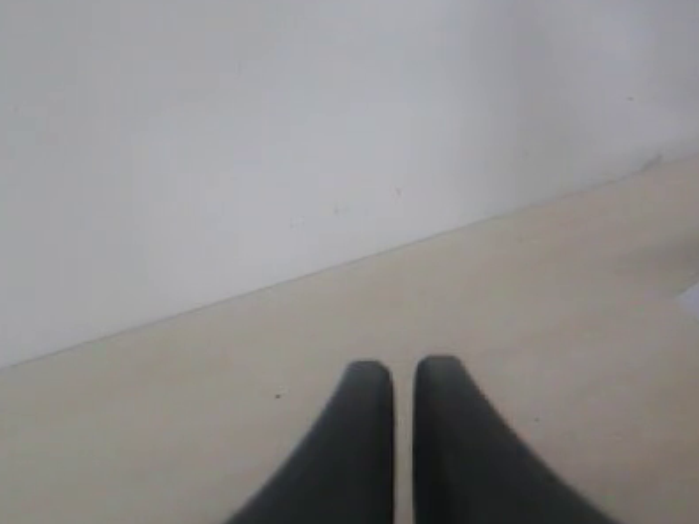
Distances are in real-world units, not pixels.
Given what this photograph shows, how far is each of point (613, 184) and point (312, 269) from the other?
0.870 ft

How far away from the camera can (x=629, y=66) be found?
692 mm

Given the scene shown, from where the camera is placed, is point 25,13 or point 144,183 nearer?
point 25,13

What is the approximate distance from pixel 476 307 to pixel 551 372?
9.8 centimetres

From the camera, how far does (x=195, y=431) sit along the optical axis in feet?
1.748

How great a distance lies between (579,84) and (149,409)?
41.9 cm

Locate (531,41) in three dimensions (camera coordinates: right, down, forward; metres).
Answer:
(0.146, -0.176, 0.669)

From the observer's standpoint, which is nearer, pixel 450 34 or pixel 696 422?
pixel 696 422

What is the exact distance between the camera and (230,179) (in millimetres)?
669

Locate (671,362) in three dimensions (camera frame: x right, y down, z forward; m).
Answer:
(0.182, 0.056, 0.479)

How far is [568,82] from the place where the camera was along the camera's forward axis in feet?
2.257

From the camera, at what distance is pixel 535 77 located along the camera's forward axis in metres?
0.681

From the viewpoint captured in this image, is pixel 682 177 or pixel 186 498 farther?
pixel 682 177

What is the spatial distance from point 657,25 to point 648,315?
284mm

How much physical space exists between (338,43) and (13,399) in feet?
1.140

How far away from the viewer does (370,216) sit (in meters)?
0.702

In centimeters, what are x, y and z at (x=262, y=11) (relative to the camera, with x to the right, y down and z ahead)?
(-6.4, -18.5, 62.4)

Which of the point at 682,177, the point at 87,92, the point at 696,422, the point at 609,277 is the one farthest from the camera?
the point at 682,177

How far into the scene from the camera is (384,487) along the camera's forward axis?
8.8cm

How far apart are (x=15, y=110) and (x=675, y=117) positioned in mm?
528

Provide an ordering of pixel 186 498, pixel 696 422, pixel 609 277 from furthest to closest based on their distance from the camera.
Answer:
pixel 609 277, pixel 186 498, pixel 696 422

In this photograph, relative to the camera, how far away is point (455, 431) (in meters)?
0.092

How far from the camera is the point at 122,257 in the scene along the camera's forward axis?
0.678m
